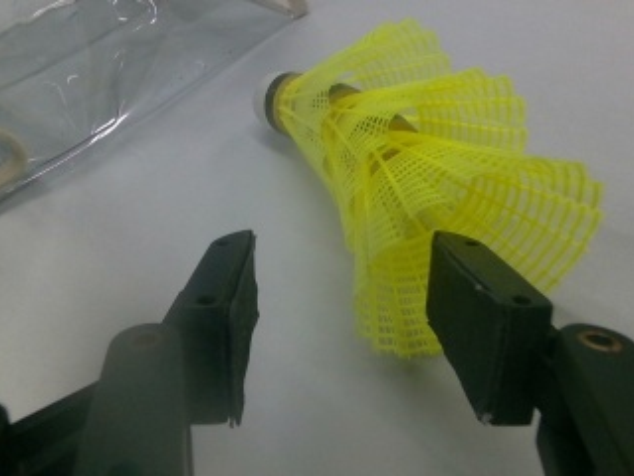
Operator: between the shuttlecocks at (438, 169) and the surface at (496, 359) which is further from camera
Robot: the shuttlecocks at (438, 169)
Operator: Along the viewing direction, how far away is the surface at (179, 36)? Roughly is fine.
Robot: 270 millimeters
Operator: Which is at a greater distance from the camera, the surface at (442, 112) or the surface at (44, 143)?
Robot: the surface at (44, 143)
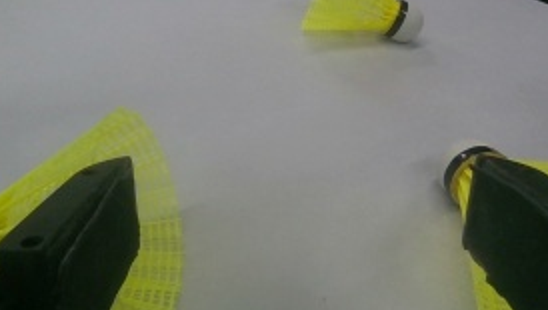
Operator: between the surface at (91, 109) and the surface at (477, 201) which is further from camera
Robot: the surface at (91, 109)
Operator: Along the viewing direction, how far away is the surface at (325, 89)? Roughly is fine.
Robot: 255 millimeters
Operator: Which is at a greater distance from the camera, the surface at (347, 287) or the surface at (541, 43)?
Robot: the surface at (541, 43)
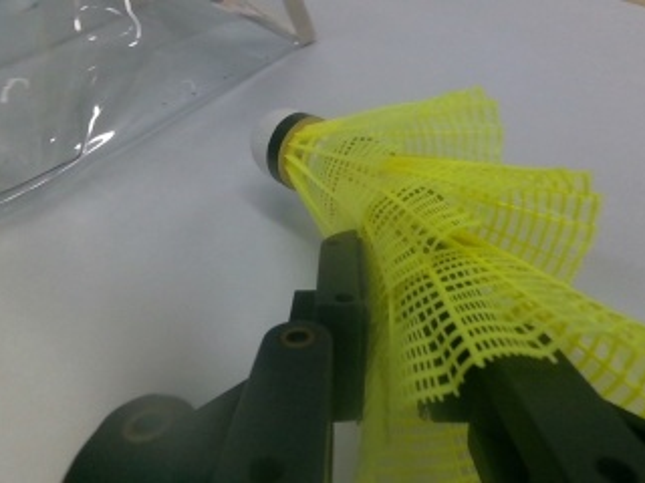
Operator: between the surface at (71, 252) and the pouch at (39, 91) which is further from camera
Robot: the pouch at (39, 91)
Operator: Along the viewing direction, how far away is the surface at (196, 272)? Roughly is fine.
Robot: 153 millimeters
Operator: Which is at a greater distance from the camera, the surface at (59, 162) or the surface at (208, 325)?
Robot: the surface at (59, 162)
